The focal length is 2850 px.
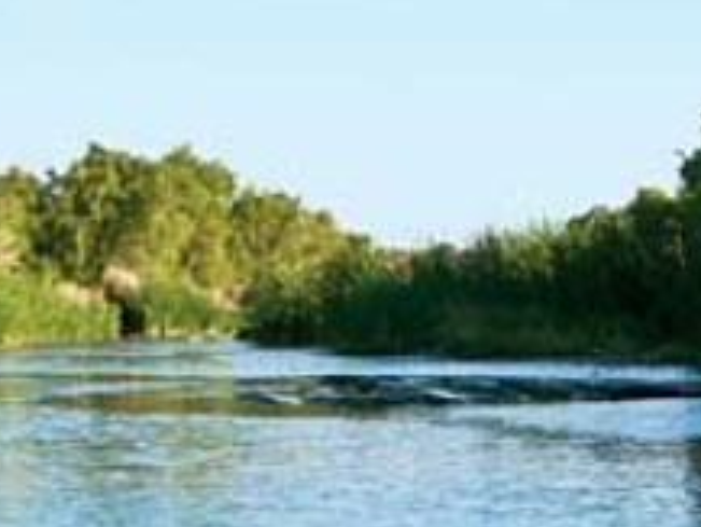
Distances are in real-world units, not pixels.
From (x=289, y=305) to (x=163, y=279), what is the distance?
32.5 ft

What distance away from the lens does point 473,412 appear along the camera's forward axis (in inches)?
813

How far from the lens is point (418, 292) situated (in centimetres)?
4259

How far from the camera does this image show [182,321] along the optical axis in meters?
59.8

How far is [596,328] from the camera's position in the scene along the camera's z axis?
3550 cm

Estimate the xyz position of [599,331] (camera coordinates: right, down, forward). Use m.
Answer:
(3.07, 0.84, 35.32)

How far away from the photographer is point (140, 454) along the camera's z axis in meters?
15.8

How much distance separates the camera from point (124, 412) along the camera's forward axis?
68.5 ft

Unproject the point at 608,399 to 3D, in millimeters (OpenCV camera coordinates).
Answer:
(2055, 1081, 22744)

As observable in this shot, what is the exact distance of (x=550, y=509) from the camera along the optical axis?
39.5ft

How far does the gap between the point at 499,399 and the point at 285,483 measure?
31.4 ft

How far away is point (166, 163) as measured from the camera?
231ft

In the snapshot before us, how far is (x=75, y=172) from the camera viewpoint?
6827 centimetres

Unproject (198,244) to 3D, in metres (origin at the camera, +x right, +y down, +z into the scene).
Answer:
(-3.73, -0.47, 69.88)
